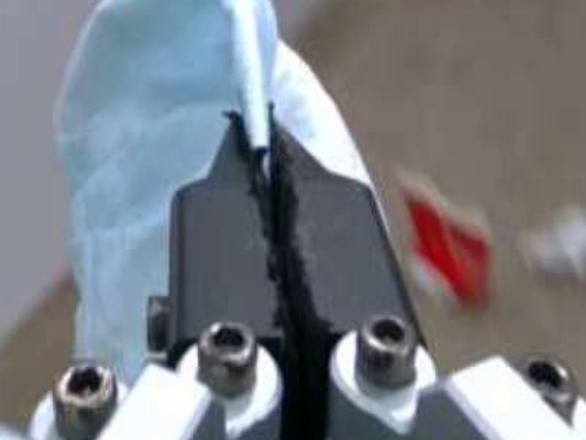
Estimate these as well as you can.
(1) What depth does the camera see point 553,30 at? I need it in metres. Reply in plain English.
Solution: It's about 1.43 meters away.
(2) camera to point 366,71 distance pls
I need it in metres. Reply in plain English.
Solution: That's 1.45 meters.
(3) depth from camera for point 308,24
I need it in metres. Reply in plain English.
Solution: It's about 1.69 meters away.
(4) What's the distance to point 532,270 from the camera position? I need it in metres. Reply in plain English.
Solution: Roughly 0.91 meters.
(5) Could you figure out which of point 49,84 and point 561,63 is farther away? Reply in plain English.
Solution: Point 561,63 is the more distant one.
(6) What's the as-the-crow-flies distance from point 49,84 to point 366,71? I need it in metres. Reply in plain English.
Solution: It comes to 0.68 meters.
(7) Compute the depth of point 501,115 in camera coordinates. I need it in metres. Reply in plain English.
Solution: Roughly 1.21 meters from the viewpoint.
